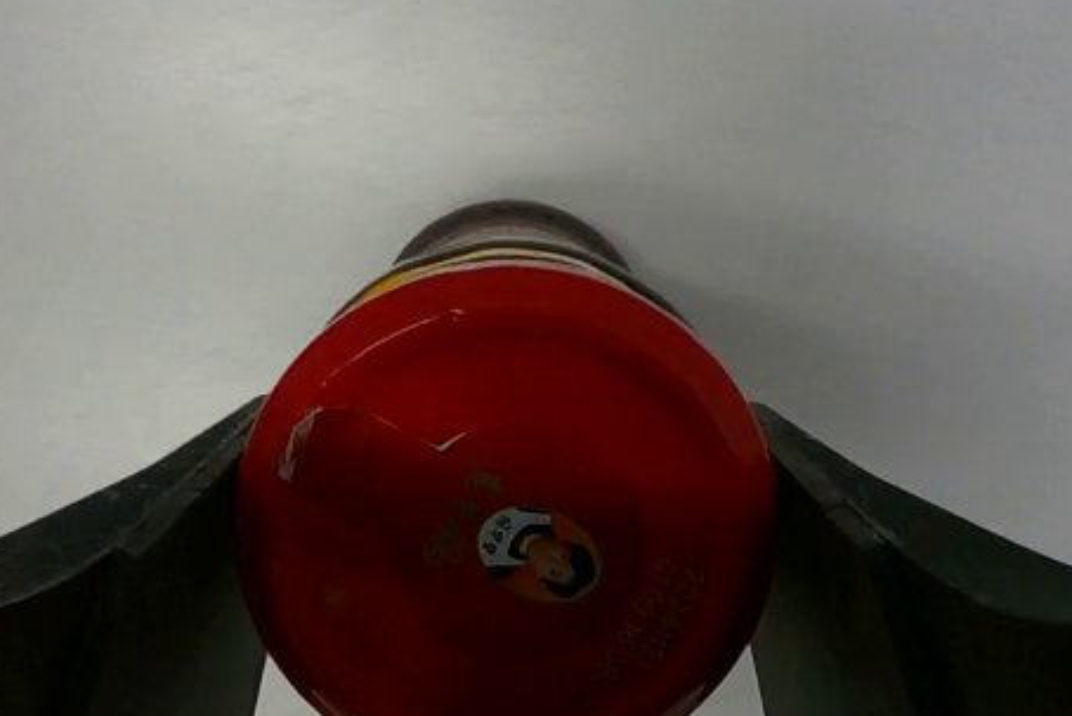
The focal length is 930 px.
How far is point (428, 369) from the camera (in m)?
0.105
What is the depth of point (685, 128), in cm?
23.7
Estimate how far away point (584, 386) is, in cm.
10.5
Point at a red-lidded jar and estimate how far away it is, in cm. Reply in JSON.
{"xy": [506, 521], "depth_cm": 10.7}
